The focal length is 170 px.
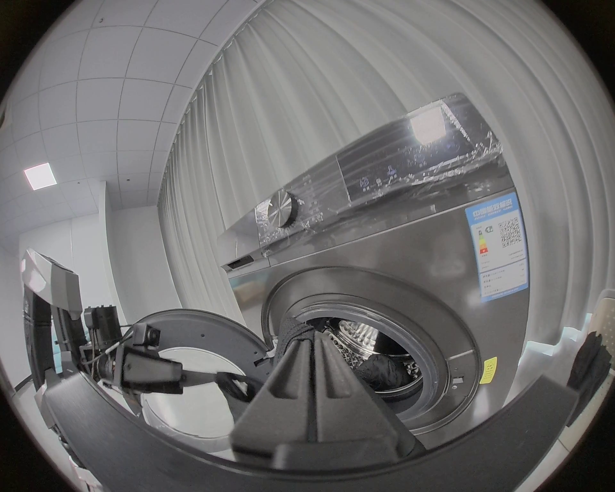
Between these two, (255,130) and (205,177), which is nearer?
(255,130)

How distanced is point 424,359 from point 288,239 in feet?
0.923

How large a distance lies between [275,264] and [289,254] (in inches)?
1.72

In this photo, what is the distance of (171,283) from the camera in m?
2.964

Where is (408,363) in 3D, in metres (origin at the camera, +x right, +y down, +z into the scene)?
(0.332, 0.389, 0.425)

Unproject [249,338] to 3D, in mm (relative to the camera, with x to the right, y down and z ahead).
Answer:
(-138, 220, 352)

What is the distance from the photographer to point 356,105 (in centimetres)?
54.2

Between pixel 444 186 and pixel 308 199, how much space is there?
6.77 inches

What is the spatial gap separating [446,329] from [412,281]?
8.7cm

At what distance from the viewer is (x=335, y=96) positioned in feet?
1.894

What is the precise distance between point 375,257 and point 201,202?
5.301 feet

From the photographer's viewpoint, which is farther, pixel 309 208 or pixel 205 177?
pixel 205 177

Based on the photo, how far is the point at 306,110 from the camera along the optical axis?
68.1 centimetres

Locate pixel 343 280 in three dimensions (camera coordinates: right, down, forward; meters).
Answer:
(0.052, 0.051, 0.240)

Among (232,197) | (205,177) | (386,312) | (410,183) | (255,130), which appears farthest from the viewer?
(205,177)

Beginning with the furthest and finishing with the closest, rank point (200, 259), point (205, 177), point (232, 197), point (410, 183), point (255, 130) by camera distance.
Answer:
point (200, 259)
point (205, 177)
point (232, 197)
point (255, 130)
point (410, 183)

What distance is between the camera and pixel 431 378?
0.173m

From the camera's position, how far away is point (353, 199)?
0.193 m

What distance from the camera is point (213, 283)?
147.4 centimetres

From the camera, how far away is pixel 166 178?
2.505m

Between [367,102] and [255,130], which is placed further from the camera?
[255,130]

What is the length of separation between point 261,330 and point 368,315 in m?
0.296

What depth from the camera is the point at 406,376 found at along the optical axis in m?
0.365
